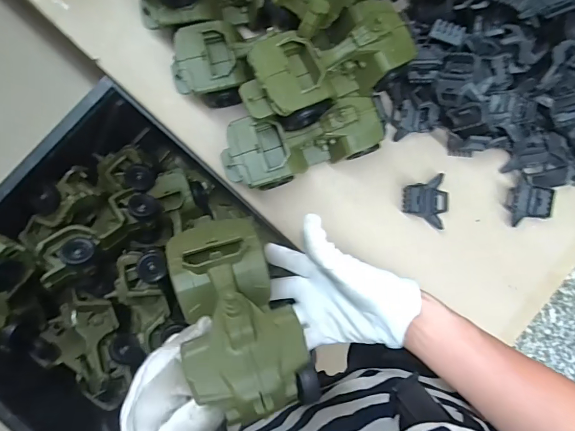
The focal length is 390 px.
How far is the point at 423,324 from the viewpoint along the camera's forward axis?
0.323 meters

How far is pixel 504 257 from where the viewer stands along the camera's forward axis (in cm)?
48.7

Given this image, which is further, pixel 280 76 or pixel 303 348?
pixel 280 76

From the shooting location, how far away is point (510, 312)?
485 mm

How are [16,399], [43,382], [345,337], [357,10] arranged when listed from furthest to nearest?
[43,382]
[16,399]
[357,10]
[345,337]

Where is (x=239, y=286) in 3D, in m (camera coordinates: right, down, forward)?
(-0.039, 0.059, 0.326)

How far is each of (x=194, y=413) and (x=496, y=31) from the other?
48.6cm

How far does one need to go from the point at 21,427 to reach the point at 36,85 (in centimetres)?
166.2

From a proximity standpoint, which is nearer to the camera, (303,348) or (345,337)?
(303,348)

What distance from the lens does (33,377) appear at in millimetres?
613

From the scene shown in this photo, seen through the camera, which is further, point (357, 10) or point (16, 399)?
point (16, 399)

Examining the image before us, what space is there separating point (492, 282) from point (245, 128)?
366 millimetres

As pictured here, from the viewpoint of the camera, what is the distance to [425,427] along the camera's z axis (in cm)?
27.9

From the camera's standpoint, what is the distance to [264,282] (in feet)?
1.080

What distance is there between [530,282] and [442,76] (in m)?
0.285

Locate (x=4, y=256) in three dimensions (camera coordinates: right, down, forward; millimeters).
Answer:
(-368, 53, 526)

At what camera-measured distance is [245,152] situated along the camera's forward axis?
428 mm

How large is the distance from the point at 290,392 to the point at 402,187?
0.324m

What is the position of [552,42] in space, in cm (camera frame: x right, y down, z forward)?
(30.3, -19.8, 42.5)

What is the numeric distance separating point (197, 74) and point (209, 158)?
10.8cm

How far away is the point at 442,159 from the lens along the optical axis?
1.617ft

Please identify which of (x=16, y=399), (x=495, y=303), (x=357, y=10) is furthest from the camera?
(x=16, y=399)

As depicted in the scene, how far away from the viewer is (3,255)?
1.725 ft
